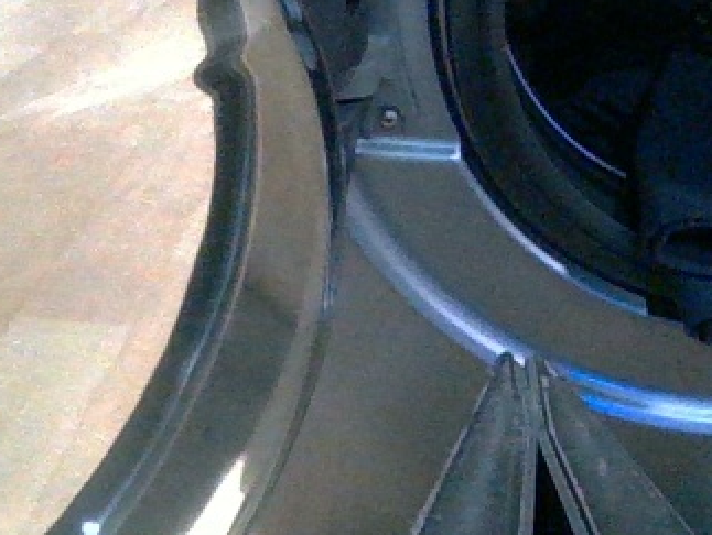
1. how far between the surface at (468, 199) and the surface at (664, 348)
0.153 m
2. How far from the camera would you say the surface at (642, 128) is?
0.528 m
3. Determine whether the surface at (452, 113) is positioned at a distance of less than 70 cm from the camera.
yes
